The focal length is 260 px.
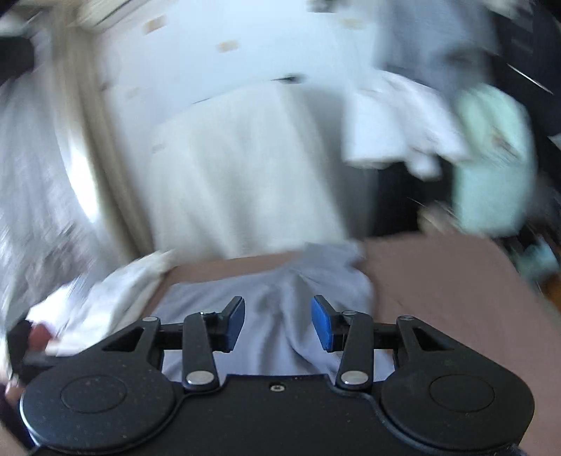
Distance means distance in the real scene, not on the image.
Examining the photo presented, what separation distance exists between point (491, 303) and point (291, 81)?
1.12 m

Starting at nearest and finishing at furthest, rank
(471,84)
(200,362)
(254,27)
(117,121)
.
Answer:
(200,362), (471,84), (254,27), (117,121)

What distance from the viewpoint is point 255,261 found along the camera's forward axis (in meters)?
0.79

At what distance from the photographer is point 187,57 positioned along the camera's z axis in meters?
1.06

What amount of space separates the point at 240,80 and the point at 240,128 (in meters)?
0.39

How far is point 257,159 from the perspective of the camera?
91.5 centimetres

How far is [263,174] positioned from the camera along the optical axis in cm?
92.5

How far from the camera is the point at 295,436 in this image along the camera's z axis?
40mm

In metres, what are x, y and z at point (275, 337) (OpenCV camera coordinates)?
(0.003, 0.184, 0.490)

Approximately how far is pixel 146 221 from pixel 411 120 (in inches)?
62.74

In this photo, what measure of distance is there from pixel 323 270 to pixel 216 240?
1.686 feet

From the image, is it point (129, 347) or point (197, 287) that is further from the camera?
point (197, 287)

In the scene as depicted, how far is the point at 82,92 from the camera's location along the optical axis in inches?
42.62

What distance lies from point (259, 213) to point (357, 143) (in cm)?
43.6

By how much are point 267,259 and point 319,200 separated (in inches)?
11.72

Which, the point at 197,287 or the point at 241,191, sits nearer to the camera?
the point at 197,287

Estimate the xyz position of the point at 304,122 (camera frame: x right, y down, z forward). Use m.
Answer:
(0.112, -0.441, 0.872)

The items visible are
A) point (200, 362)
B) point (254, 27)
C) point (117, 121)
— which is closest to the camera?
point (200, 362)

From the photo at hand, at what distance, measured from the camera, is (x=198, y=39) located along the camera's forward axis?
1.00 metres

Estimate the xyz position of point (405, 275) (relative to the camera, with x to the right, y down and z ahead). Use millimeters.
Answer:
(312, 76, 558)

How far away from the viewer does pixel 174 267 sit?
0.89 m

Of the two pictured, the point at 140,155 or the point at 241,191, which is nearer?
the point at 241,191

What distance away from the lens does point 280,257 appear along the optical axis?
76.2 centimetres
